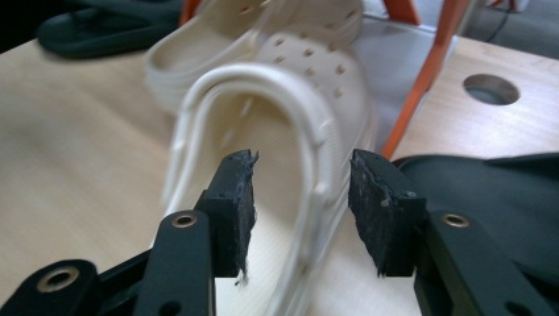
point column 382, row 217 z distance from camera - 7.8 centimeters
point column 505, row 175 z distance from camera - 19.3 centimeters
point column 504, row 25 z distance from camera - 152.7 centimeters
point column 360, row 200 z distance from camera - 9.4 centimeters
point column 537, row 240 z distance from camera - 16.9 centimeters
